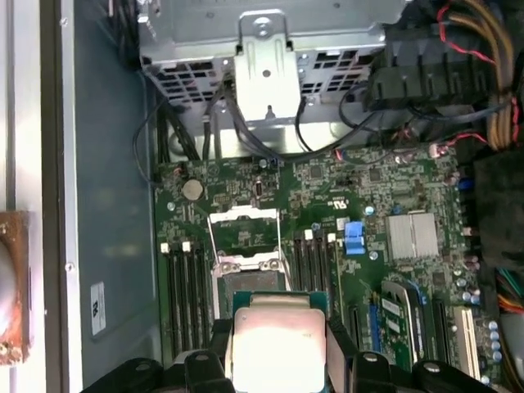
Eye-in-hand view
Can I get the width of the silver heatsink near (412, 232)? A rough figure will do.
5 cm
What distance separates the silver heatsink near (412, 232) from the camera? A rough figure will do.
31 cm
